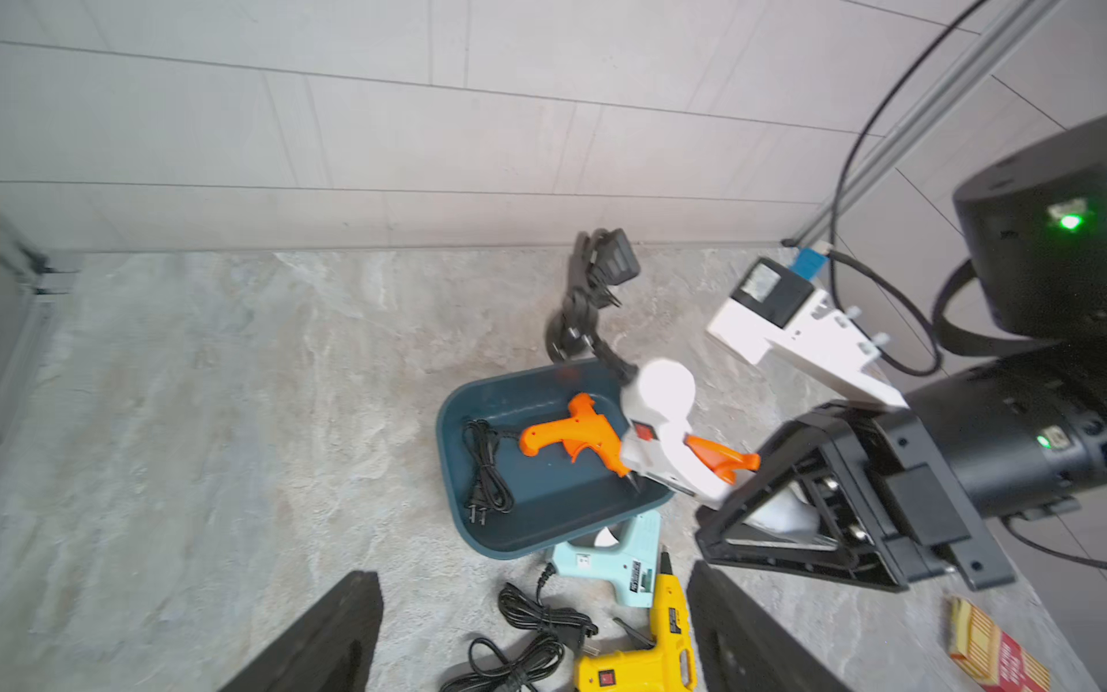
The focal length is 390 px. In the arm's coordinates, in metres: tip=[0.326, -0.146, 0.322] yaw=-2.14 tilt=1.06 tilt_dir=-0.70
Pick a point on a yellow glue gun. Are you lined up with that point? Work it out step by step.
Yellow glue gun: pixel (659, 669)
Where the gripper would land if lowered straight down: (458, 618)
Error right in the picture ≈ 0.181 m
Error up in the picture ≈ -0.036 m
Picture right, in the arm's axes = (cos(yaw), sin(yaw)) = (cos(-2.14), sin(-2.14)) = (-0.539, -0.842)
Picture up, in the arm's axes = (-sin(yaw), cos(yaw)) = (0.842, -0.539)
Move = error right · picture right + error up · picture up = 0.181 · (-0.539, -0.842) + (-0.036) · (0.842, -0.539) = (-0.128, -0.133) m
New position = tip + move = (0.326, -0.146) + (-0.128, -0.133) = (0.198, -0.279) m
Length of the move = √((-0.128)² + (-0.133)²) = 0.185 m
Lined up (within 0.02 m)? 0.185 ≥ 0.02, so no
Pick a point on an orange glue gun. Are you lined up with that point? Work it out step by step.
Orange glue gun: pixel (582, 431)
Where the gripper would land if lowered straight down: (458, 618)
Error right in the picture ≈ 0.118 m
Error up in the picture ≈ 0.169 m
Picture right, in the arm's axes = (cos(yaw), sin(yaw)) = (cos(-2.14), sin(-2.14)) = (-0.539, -0.842)
Picture up, in the arm's axes = (-sin(yaw), cos(yaw)) = (0.842, -0.539)
Move = error right · picture right + error up · picture up = 0.118 · (-0.539, -0.842) + 0.169 · (0.842, -0.539) = (0.079, -0.190) m
New position = tip + move = (0.326, -0.146) + (0.079, -0.190) = (0.405, -0.336) m
Length of the move = √(0.079² + (-0.190)²) = 0.206 m
Lined up (within 0.02 m)? 0.206 ≥ 0.02, so no
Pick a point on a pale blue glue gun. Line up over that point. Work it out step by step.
Pale blue glue gun: pixel (624, 563)
Where the gripper would land if lowered straight down: (458, 618)
Error right in the picture ≈ 0.156 m
Error up in the picture ≈ 0.043 m
Picture right, in the arm's axes = (cos(yaw), sin(yaw)) = (cos(-2.14), sin(-2.14)) = (-0.539, -0.842)
Picture up, in the arm's axes = (-sin(yaw), cos(yaw)) = (0.842, -0.539)
Move = error right · picture right + error up · picture up = 0.156 · (-0.539, -0.842) + 0.043 · (0.842, -0.539) = (-0.048, -0.155) m
New position = tip + move = (0.326, -0.146) + (-0.048, -0.155) = (0.278, -0.301) m
Length of the move = √((-0.048)² + (-0.155)²) = 0.162 m
Lined up already (within 0.02 m)? 0.162 ≥ 0.02, so no
